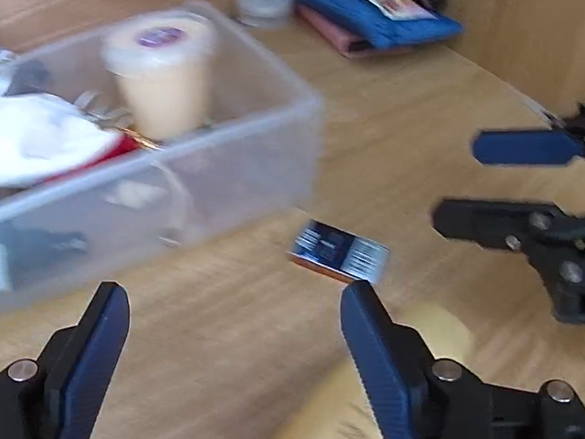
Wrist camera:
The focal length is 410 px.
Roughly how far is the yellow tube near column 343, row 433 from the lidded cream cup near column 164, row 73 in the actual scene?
7.7 in
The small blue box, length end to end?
2.0 in
